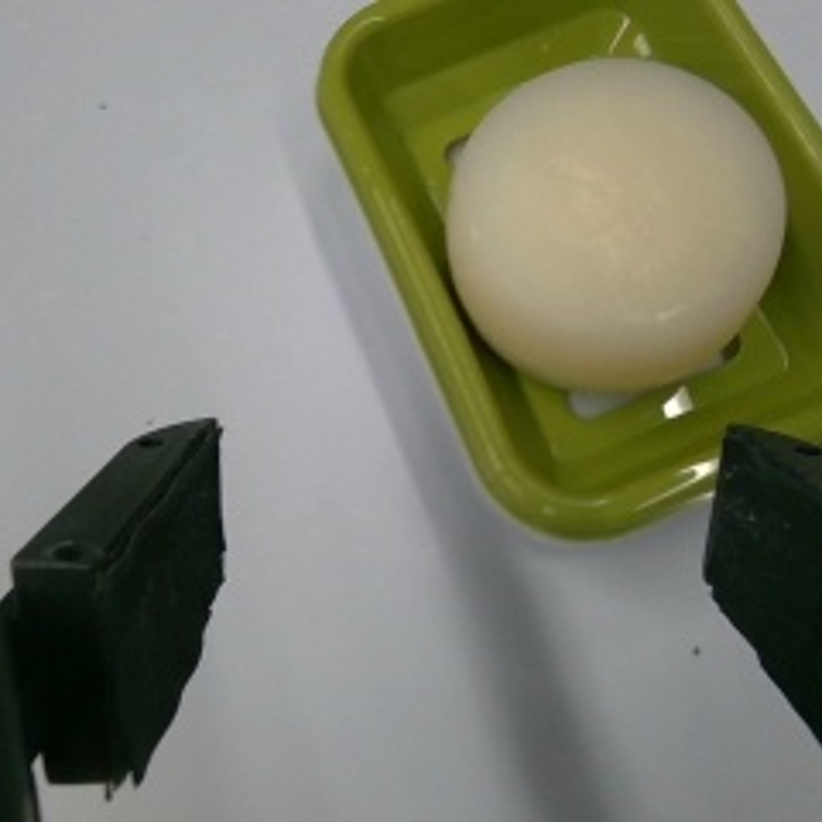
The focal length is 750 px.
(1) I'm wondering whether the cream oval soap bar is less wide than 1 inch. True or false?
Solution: False
